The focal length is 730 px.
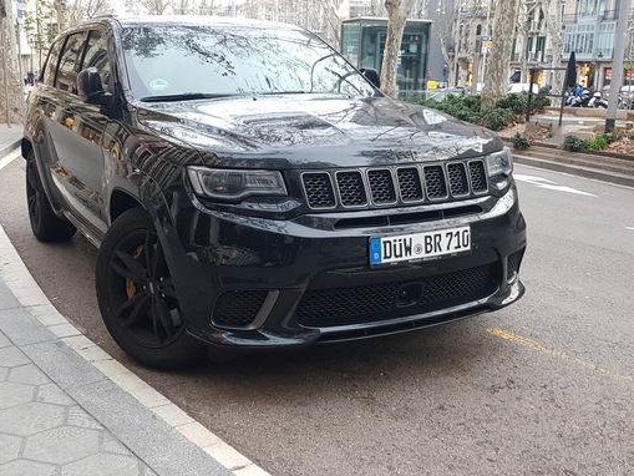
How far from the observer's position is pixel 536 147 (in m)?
16.0

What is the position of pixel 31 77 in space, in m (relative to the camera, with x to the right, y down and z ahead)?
(-20.87, -11.71, 52.92)

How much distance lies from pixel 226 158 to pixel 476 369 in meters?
1.72

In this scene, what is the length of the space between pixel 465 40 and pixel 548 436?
78801 mm

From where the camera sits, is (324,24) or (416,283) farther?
(324,24)

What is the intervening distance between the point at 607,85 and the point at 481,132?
216ft

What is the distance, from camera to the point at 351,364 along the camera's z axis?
3.81 m

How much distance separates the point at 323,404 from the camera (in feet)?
11.0

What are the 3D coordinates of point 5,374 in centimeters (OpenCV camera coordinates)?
(-147, 64, 342)

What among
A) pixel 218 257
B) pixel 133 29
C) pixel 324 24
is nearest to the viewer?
pixel 218 257

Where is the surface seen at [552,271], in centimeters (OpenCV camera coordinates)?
(189, 27, 587)

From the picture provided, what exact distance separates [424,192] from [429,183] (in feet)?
0.20

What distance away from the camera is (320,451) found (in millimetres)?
2945

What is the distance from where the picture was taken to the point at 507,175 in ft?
12.6

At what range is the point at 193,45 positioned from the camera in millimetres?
4540

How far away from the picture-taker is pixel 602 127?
16534 mm

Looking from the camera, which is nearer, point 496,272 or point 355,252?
point 355,252

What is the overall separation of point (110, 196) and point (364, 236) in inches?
61.1

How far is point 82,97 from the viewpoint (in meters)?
4.42

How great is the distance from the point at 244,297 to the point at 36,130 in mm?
3479

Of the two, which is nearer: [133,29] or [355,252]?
[355,252]

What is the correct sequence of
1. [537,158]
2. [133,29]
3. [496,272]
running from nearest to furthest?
[496,272], [133,29], [537,158]

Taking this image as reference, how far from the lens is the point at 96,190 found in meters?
4.27
